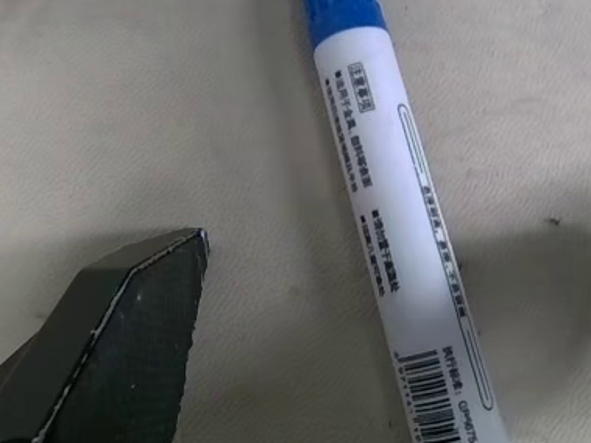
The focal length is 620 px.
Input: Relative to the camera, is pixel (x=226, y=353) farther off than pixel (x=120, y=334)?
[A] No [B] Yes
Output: B
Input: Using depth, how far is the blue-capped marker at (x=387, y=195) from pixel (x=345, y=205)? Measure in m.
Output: 0.016 m
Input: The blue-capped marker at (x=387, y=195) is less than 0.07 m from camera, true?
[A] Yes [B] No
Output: B
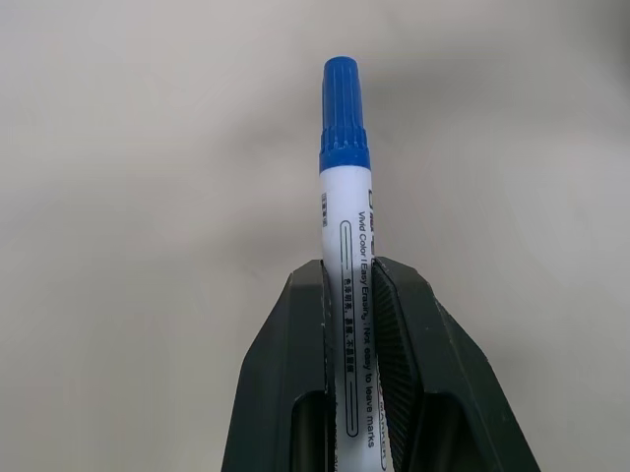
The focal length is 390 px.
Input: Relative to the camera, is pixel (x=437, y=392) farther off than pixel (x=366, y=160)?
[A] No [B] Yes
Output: A
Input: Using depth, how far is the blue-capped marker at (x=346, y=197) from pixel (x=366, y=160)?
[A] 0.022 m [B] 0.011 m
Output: B
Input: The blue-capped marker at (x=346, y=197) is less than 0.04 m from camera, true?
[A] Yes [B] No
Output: B
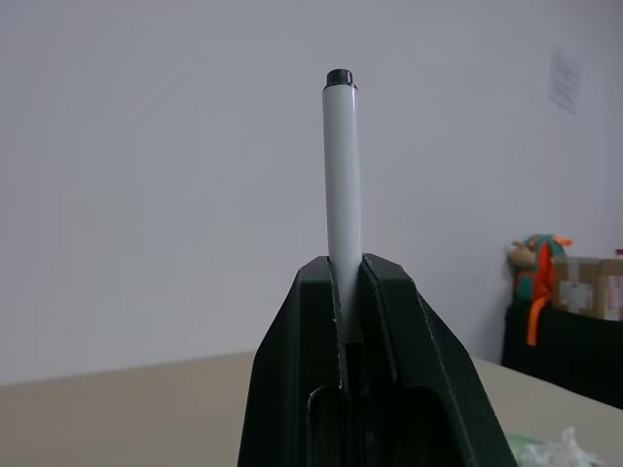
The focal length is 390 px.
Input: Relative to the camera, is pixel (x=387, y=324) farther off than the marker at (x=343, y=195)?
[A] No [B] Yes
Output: A
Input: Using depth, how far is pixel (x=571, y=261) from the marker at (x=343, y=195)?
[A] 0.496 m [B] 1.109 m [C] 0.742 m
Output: B
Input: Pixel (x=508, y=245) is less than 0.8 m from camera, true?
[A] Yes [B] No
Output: B
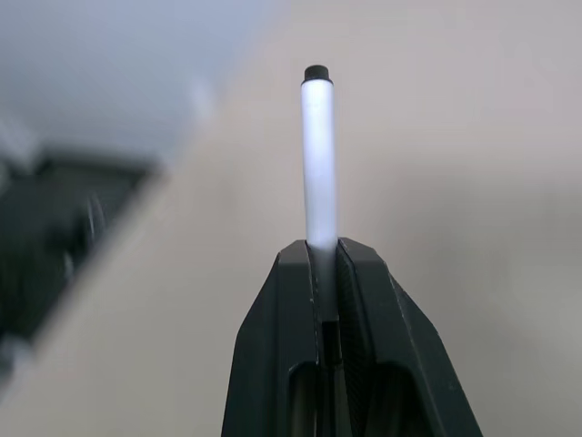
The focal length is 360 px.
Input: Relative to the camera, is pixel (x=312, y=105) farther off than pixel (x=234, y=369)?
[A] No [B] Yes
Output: B
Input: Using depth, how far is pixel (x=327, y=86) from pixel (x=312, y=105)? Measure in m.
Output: 0.006 m
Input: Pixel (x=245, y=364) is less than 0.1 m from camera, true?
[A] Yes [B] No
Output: A
